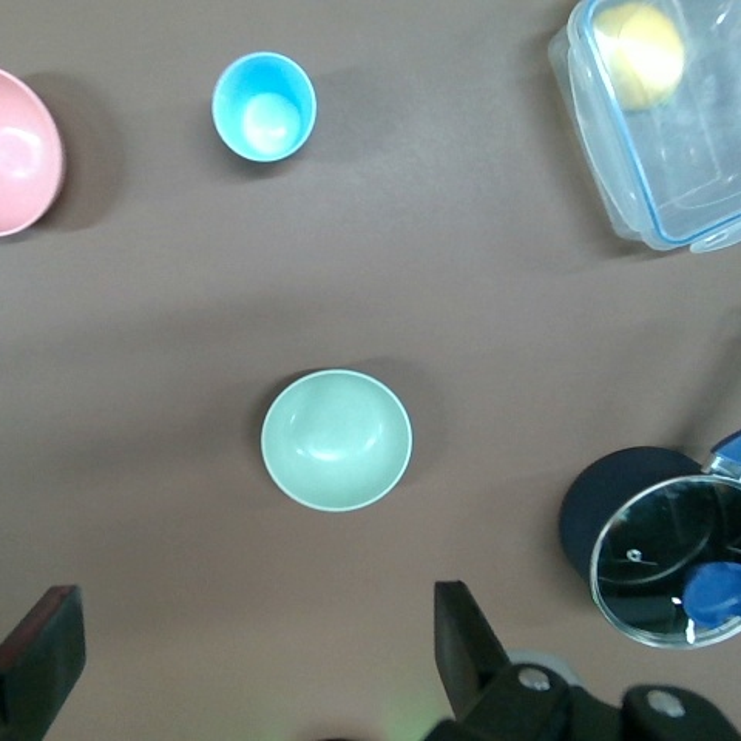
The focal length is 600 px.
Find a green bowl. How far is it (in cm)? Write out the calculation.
Position in the image: (335, 431)
Endpoints: (285, 492), (388, 389)
Span in pixels = sqrt((388 - 285)**2 + (492 - 389)**2) = 146 px
Actual span ~ 13.7 cm
Distance from the camera = focal length * actual span / span in pixels = 600 * 13.7 / 146 = 56.3 cm
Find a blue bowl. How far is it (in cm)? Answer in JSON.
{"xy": [263, 104], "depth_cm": 50.8}
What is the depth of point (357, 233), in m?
0.540
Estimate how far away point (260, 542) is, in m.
0.620
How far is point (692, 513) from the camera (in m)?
0.525
